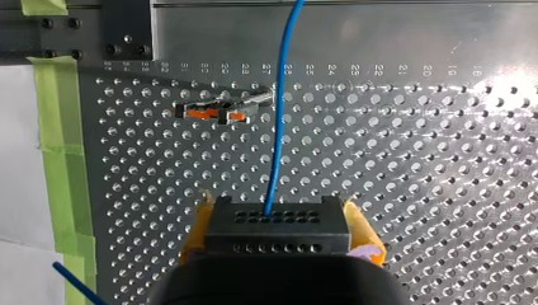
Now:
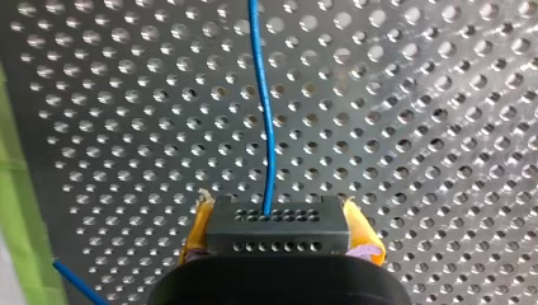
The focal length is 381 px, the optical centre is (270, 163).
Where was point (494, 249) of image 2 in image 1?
out of view
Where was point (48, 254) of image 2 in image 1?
out of view
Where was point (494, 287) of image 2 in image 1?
out of view
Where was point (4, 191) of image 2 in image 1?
out of view
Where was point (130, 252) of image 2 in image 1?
out of view
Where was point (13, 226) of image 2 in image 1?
out of view
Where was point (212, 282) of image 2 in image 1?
on the gripper
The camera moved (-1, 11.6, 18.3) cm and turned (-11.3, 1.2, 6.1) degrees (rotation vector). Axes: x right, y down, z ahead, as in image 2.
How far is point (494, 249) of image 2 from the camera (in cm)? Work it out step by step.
In image 1: out of view, so can't triangulate
Depth by eye ~ 27.6 cm
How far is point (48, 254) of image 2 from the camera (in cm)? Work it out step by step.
In image 1: out of view, so can't triangulate
Depth by eye ~ 33.2 cm
